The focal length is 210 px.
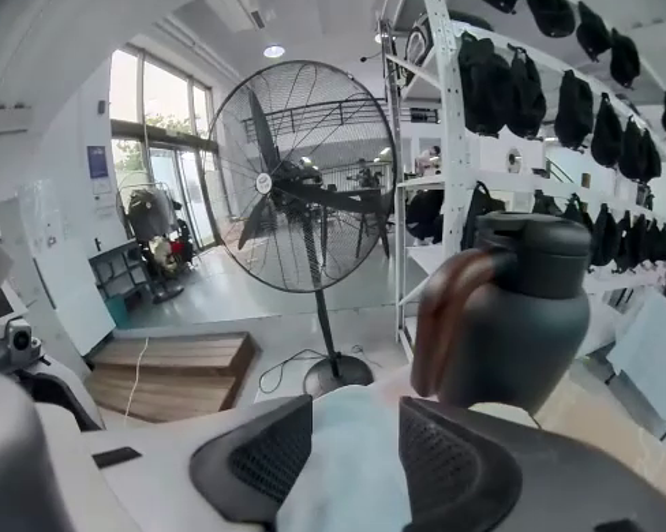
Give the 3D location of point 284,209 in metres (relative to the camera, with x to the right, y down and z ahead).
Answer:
(-0.172, -0.203, 0.730)

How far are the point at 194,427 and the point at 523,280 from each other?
0.192 meters

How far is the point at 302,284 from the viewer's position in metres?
0.820

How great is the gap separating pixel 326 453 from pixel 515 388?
19.8cm

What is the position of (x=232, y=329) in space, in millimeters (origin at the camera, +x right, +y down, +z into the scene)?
(-772, 463, 1450)

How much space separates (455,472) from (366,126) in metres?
0.673

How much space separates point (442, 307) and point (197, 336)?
1.855 meters

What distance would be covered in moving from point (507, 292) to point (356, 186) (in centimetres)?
56.0

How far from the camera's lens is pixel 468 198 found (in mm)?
472

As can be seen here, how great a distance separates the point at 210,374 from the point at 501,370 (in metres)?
1.511

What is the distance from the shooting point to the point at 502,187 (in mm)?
451

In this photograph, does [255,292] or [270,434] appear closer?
[270,434]

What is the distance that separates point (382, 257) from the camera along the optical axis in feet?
7.128

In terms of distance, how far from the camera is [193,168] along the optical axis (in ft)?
13.005

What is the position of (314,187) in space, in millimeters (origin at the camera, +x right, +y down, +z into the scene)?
(-60, -250, 649)

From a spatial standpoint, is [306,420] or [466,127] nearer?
[306,420]

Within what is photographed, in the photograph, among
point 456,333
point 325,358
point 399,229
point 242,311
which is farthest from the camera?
point 242,311

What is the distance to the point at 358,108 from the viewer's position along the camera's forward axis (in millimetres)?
514

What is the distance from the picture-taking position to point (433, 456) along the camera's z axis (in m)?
0.055

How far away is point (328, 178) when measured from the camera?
64.5 centimetres

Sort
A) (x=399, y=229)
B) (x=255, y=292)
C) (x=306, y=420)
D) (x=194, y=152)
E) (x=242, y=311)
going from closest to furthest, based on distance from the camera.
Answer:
(x=306, y=420), (x=399, y=229), (x=242, y=311), (x=255, y=292), (x=194, y=152)

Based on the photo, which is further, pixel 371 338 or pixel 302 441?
pixel 371 338

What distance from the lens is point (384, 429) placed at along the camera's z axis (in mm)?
183
